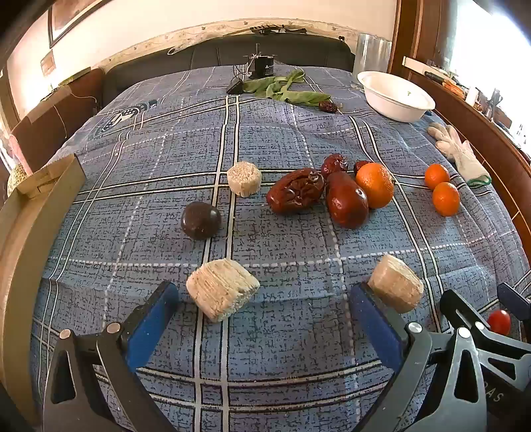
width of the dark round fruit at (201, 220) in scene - 0.026 m.
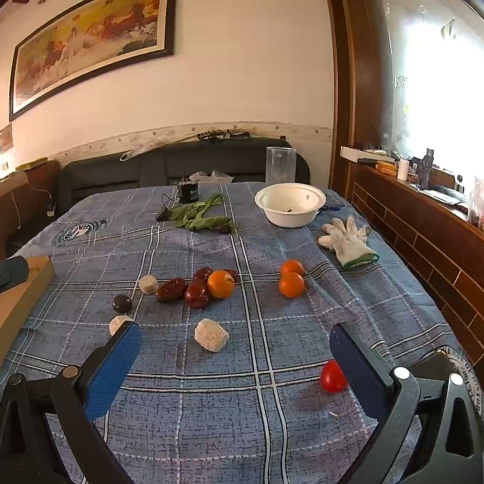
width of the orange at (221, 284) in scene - 0.036 m.
